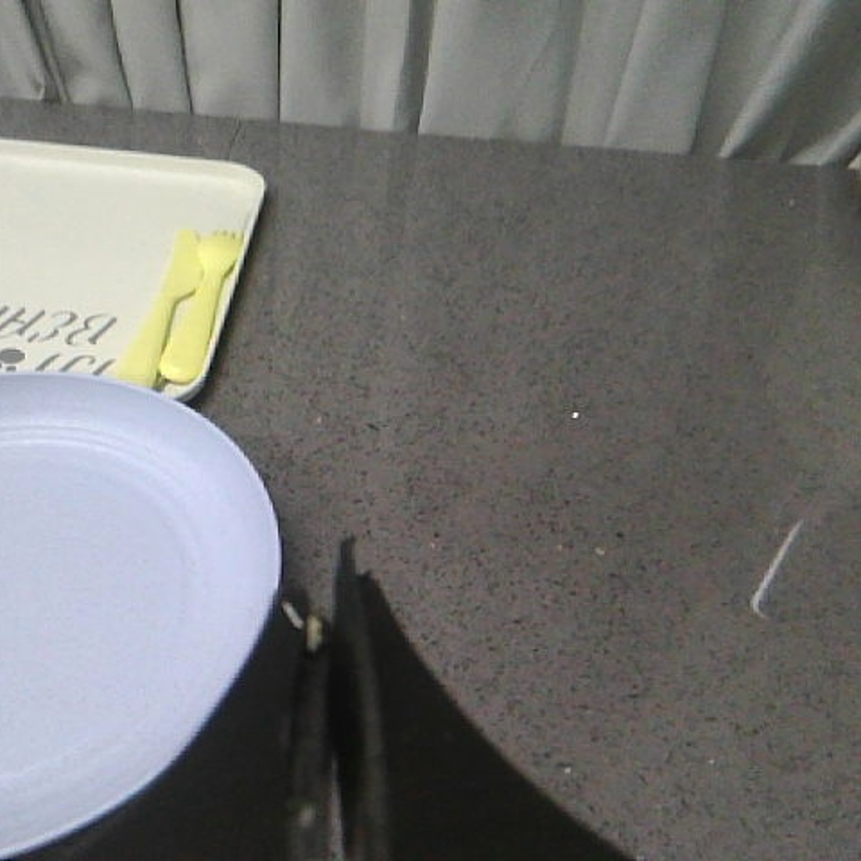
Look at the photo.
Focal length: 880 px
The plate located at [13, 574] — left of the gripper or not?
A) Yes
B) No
A
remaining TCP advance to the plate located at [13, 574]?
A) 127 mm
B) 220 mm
B
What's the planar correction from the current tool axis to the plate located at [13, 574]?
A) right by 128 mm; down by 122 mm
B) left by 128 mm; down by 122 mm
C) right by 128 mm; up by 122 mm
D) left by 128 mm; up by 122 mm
B
